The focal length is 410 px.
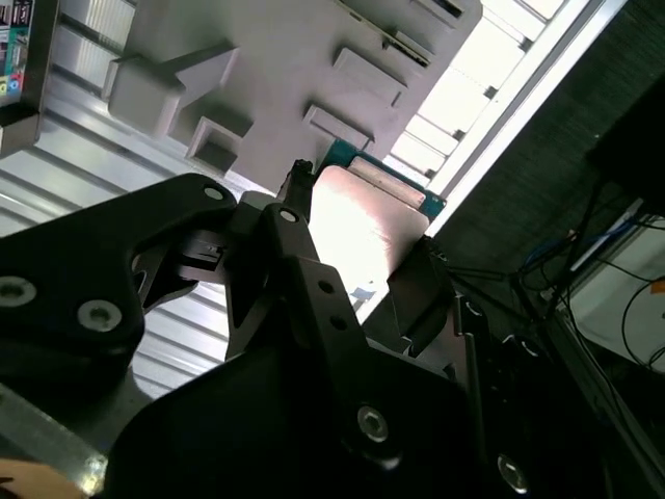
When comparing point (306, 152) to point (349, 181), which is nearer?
point (349, 181)

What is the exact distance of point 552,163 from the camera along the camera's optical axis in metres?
1.204

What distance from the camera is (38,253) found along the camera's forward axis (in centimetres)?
6.7

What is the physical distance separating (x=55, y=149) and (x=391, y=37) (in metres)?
0.302

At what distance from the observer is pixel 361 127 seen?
13.13 inches

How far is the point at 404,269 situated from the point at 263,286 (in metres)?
0.066

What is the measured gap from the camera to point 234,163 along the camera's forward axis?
356 millimetres

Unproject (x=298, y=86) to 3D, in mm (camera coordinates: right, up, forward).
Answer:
(-25, 125, 321)

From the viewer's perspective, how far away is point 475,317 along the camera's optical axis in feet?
0.372

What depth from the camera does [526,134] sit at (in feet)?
3.807

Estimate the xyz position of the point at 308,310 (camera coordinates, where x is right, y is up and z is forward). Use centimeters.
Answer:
(-0.4, -1.2, 7.8)

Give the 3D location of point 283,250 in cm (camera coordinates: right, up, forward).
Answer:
(-1.1, -0.1, 9.3)

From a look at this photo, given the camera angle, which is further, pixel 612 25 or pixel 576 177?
pixel 576 177

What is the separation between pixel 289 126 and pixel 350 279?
0.712ft

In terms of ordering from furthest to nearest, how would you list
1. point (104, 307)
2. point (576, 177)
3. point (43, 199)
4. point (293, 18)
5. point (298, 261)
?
point (576, 177)
point (43, 199)
point (293, 18)
point (298, 261)
point (104, 307)

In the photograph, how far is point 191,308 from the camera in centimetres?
45.2

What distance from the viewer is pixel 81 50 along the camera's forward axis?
12.55 inches

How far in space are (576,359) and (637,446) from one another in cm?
22.0

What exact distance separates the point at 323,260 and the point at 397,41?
202mm

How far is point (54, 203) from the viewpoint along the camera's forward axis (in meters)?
0.391

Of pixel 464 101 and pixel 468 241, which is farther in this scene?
pixel 468 241

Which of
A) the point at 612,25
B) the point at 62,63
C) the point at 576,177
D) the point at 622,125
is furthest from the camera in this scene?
the point at 576,177

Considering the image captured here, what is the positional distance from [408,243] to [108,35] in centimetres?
30.5
